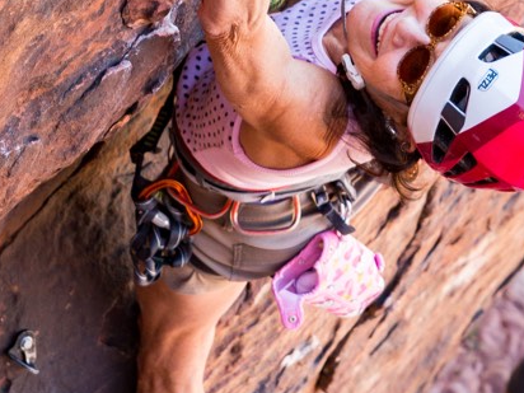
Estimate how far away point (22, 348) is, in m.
3.37
